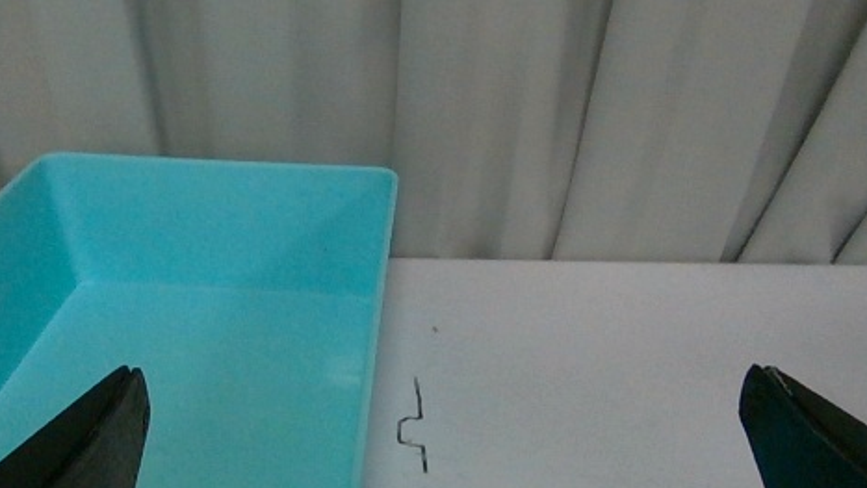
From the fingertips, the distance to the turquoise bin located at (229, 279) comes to 440 millimeters.
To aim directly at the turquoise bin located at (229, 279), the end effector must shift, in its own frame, down.
